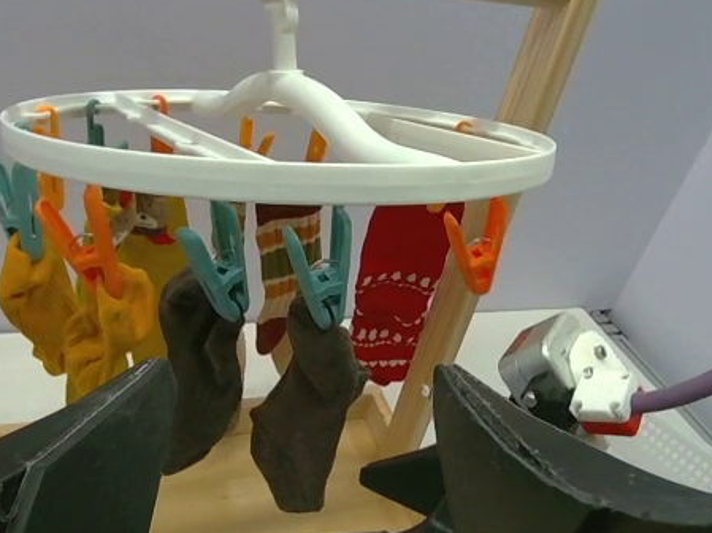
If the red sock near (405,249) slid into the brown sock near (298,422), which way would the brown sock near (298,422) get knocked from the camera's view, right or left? Left
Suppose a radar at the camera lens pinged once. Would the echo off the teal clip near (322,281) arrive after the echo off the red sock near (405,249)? No
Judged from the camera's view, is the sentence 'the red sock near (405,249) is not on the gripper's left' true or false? True
